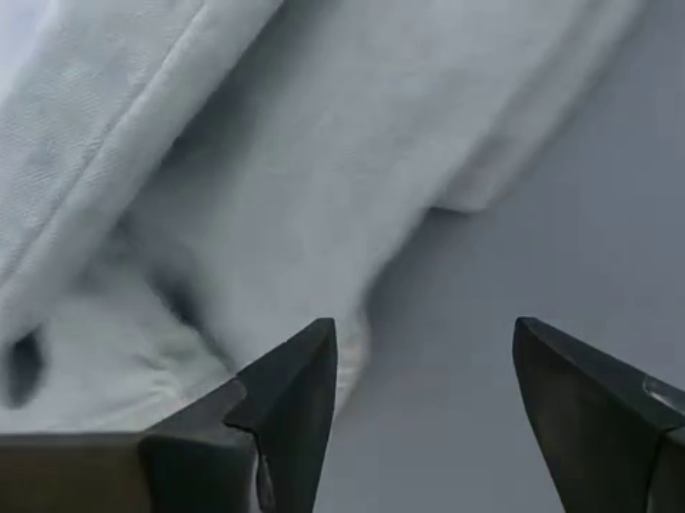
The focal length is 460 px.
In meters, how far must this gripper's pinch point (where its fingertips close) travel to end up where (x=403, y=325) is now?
0.094

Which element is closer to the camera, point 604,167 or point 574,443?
point 574,443

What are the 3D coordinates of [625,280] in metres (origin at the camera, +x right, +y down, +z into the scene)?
(0.116, 0.010, 0.178)

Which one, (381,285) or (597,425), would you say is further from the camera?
(381,285)

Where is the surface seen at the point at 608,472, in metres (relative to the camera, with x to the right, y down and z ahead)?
(0.040, 0.033, 0.066)

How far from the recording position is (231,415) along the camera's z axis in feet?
0.210

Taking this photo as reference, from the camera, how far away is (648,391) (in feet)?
0.213

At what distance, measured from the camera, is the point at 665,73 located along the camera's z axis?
172 millimetres

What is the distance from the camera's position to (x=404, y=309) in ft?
0.660

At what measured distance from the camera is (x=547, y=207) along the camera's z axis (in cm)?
18.6

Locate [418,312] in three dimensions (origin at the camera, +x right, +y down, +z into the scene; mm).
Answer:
(34, 25, 199)

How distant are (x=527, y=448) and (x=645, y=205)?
0.112m

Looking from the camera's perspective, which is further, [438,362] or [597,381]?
[438,362]

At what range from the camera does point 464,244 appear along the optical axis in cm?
19.5

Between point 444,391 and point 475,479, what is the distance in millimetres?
40

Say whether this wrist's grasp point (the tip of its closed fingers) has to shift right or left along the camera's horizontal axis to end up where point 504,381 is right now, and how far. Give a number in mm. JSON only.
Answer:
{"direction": "right", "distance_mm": 49}

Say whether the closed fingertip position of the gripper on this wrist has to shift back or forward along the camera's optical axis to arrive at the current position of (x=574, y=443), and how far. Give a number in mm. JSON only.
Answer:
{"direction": "back", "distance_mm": 32}

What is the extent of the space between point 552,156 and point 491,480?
140mm

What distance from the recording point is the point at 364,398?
205 millimetres

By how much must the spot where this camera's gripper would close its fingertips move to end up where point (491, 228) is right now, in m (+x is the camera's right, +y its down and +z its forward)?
(0.044, -0.032, 0.084)

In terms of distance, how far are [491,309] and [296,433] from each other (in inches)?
5.40

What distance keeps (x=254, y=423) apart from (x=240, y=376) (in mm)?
16

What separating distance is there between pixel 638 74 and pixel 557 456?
0.164 m

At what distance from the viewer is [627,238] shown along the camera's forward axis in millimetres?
178

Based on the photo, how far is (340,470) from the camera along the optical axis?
0.682 feet
